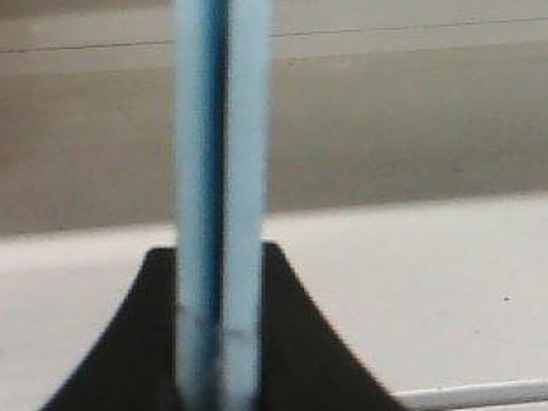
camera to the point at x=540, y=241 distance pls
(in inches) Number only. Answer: 18.6
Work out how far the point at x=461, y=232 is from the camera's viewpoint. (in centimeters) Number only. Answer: 47.9
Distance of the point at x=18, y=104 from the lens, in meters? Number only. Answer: 0.605
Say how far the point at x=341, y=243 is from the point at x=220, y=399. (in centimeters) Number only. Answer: 38.5
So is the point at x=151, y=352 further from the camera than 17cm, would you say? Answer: Nope
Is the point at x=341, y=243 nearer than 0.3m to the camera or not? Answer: Nope
